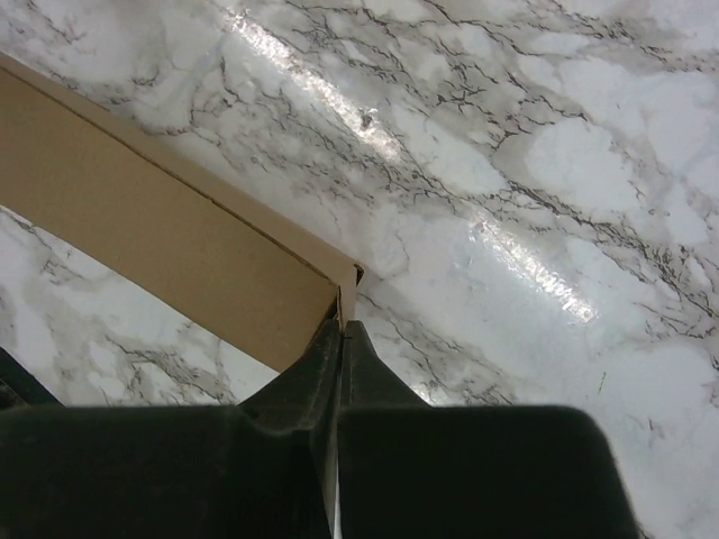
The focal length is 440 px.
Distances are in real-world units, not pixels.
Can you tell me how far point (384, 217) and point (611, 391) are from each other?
16.5cm

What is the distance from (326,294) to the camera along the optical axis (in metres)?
0.168

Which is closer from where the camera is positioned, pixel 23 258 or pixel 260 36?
pixel 260 36

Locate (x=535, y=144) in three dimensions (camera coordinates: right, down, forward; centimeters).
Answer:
(9.5, -7.0, 24.2)

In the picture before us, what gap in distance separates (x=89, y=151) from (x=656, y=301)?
0.949 ft

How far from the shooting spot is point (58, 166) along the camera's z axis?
0.579ft

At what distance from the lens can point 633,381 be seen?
0.821 feet

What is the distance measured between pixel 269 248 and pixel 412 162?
0.116 metres

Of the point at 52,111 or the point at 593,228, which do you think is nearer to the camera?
the point at 52,111

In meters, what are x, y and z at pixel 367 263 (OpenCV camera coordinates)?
(0.003, -0.005, 0.260)

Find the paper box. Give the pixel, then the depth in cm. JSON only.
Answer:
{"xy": [146, 219], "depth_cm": 17.4}

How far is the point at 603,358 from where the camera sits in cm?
25.1

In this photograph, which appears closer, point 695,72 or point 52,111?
point 52,111

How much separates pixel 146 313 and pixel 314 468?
0.843ft

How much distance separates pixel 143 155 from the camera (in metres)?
0.174

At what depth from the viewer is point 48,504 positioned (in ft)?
0.099

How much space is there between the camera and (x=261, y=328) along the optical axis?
0.175 m

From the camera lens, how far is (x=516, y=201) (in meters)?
0.246
